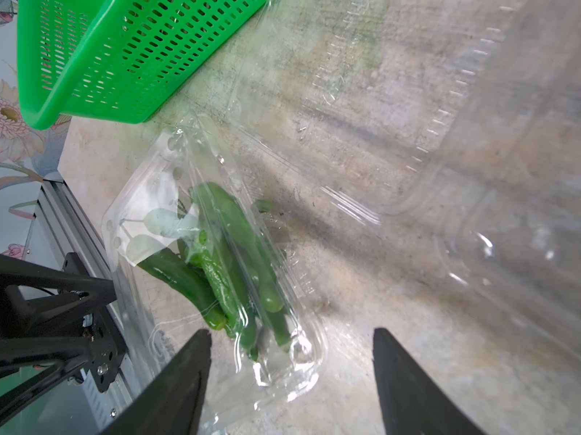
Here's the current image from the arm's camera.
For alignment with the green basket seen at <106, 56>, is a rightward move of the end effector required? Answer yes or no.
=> No
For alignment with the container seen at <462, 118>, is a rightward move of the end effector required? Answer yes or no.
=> Yes
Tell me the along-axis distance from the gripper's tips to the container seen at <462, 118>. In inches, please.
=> About 3.4 inches
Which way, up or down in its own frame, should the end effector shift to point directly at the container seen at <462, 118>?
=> Up
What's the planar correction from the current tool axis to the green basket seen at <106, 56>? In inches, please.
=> Left by 6.1 inches, then up by 4.0 inches
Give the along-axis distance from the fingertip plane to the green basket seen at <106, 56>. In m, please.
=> About 0.171 meters
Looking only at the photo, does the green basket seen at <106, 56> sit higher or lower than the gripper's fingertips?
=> Higher
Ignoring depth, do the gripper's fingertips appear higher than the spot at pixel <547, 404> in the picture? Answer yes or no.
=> Yes
